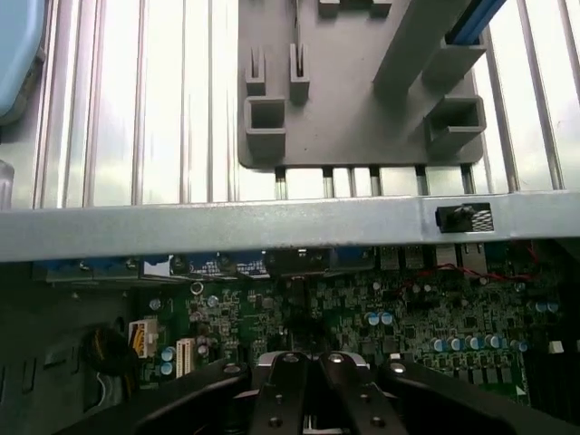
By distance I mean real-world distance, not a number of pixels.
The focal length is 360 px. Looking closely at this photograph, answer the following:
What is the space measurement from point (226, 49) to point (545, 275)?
325 mm

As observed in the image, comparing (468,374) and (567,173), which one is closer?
(468,374)

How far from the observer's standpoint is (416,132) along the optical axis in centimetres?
30.5

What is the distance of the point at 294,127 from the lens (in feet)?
0.992

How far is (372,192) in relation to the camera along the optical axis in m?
0.301

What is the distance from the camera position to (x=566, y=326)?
10.15 inches

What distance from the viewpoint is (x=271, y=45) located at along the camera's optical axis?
31.4cm

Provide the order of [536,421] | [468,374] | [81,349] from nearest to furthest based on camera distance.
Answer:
[536,421] < [81,349] < [468,374]

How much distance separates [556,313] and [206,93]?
1.083 feet

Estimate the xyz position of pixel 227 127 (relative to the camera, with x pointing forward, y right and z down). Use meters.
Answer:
(0.307, -0.054, -0.081)

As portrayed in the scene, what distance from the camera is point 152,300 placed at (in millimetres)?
256

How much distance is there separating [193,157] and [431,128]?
0.200 metres

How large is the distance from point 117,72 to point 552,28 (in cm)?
40.7

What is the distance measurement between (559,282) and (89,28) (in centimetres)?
45.1

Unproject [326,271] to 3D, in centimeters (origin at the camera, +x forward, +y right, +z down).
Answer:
(16.3, 1.7, 2.3)

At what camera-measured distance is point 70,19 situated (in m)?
0.324

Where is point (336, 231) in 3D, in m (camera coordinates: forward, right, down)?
(0.118, 0.016, 0.003)

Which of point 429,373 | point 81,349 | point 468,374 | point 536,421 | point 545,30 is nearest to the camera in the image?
point 536,421

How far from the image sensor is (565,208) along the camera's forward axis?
0.401 ft

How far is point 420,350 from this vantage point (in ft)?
0.835

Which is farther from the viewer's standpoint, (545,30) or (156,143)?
(545,30)

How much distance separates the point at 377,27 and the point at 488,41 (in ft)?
0.355

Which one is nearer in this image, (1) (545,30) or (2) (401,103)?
(2) (401,103)
